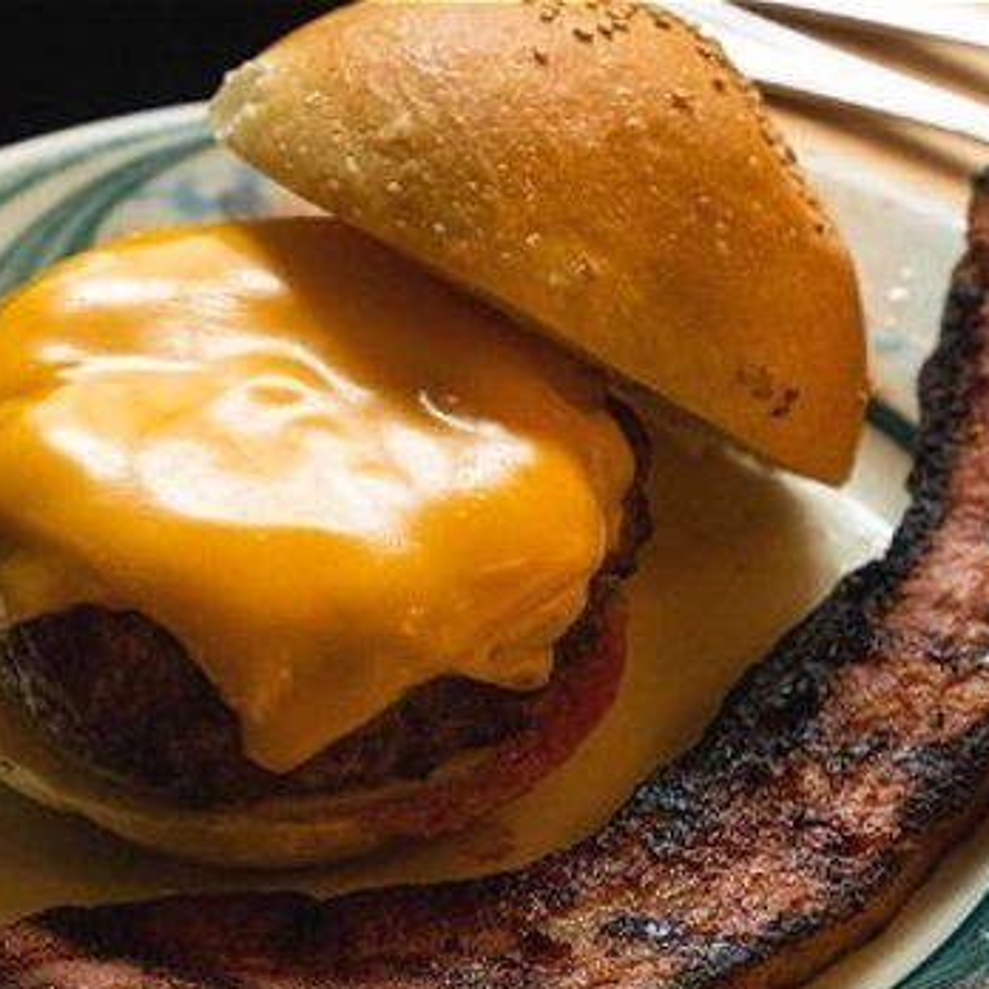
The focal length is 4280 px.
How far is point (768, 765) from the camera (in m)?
0.666
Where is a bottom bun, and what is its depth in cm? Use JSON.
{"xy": [240, 822], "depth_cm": 66.8}
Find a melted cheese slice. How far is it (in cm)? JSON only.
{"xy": [285, 470], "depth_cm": 66.2}
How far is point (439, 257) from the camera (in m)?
0.696
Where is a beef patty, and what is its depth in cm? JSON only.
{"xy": [194, 728], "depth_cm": 66.3}
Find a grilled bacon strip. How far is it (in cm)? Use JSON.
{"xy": [740, 800], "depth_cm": 66.2}
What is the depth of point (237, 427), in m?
0.668
